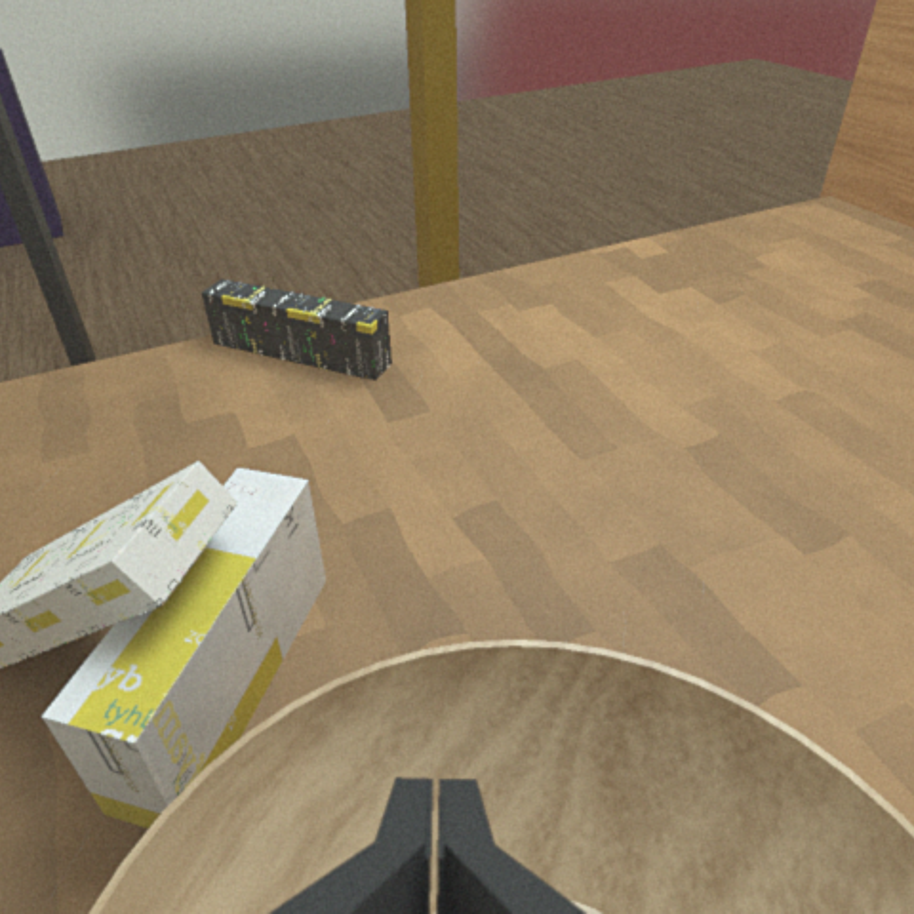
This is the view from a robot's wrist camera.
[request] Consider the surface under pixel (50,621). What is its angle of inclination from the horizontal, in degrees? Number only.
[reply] 90
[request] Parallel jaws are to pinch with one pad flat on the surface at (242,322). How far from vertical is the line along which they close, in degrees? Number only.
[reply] 90
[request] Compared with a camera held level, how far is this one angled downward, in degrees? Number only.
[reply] 38
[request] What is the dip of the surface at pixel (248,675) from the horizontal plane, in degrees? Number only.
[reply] 90
